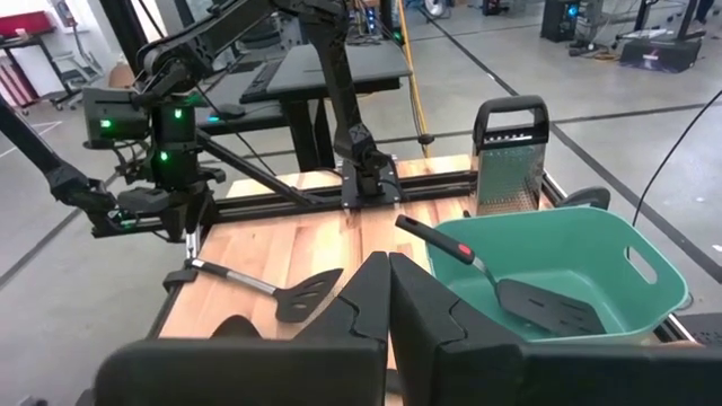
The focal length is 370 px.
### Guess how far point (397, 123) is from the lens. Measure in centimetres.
Close to 330.3 centimetres.

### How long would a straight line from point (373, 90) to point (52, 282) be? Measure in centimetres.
My estimate is 219.8 centimetres.

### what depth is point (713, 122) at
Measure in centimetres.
I'd estimate 262.1 centimetres.

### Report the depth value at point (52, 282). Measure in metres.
Looks like 2.092 metres.

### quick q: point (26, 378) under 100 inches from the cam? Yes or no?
yes

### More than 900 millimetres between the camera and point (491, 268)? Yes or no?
no

